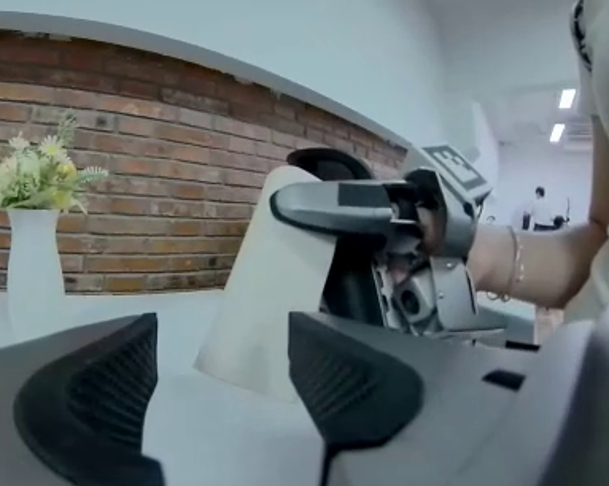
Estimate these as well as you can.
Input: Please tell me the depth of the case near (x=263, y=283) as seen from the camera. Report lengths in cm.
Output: 15.3 centimetres
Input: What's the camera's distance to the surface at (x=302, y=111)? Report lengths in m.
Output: 0.934 metres
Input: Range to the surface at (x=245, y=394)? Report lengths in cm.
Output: 32.8 centimetres
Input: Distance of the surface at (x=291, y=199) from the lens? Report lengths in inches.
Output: 6.2 inches
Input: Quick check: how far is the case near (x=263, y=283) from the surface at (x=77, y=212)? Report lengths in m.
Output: 0.641 metres
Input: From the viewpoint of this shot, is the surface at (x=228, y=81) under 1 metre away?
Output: yep
